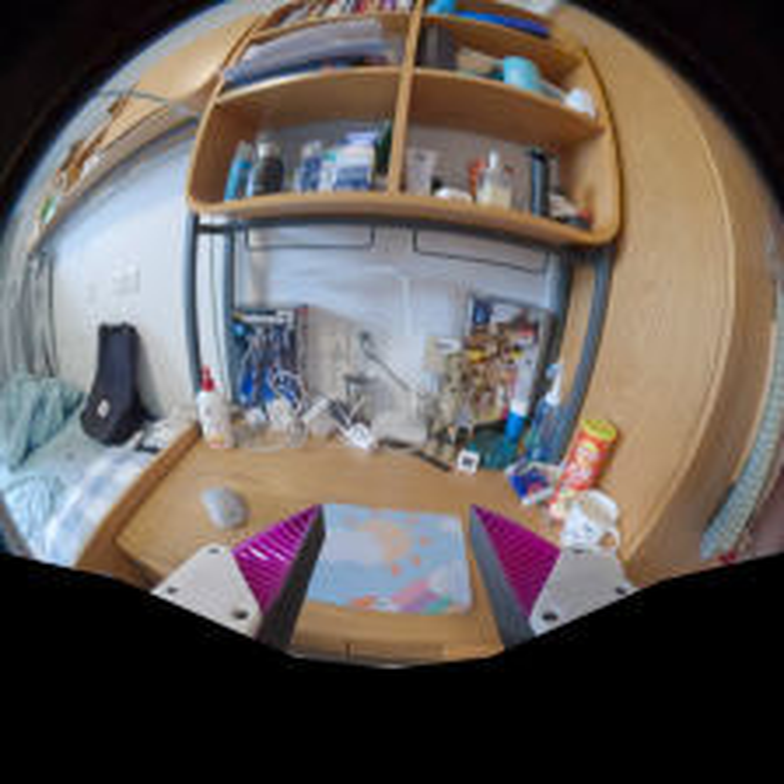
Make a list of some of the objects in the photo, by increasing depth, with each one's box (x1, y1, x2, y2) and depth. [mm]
black bottle: [525, 147, 550, 217], 384 mm
white mug: [560, 490, 620, 553], 408 mm
black bottle: [245, 140, 284, 196], 430 mm
blue mouse pad: [308, 504, 472, 616], 433 mm
white computer mouse: [203, 486, 248, 528], 452 mm
red chip canister: [550, 420, 616, 522], 457 mm
white pump bottle: [196, 368, 234, 448], 605 mm
blue spray bottle: [525, 360, 564, 462], 683 mm
white power adapter: [343, 424, 378, 452], 703 mm
white power adapter: [301, 399, 340, 438], 712 mm
white power adapter: [266, 399, 294, 430], 735 mm
white power adapter: [245, 406, 270, 427], 767 mm
white desk lamp: [304, 266, 427, 444], 787 mm

